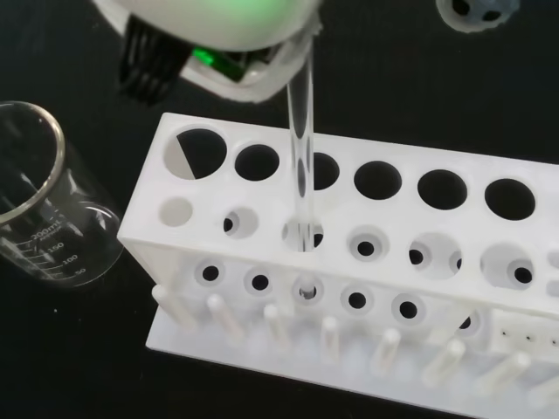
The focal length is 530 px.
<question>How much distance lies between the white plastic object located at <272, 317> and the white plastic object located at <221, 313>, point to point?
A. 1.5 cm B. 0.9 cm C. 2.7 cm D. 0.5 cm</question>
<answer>C.</answer>
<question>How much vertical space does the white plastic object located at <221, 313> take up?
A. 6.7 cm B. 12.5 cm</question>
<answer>A.</answer>
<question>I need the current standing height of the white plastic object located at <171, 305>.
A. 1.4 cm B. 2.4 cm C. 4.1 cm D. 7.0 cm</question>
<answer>D.</answer>
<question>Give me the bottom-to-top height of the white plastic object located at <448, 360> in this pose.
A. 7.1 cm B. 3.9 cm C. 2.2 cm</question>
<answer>A.</answer>
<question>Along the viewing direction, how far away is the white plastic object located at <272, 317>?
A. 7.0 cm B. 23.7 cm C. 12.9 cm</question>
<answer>B.</answer>
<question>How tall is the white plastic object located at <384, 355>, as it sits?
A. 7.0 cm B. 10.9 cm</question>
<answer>A.</answer>
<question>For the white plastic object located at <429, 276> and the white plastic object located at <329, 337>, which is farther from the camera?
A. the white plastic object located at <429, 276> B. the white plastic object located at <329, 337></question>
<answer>A.</answer>
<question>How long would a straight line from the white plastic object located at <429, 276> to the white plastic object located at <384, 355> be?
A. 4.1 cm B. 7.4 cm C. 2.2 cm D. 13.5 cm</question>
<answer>B.</answer>
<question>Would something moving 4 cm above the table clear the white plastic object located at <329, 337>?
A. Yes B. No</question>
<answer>B.</answer>
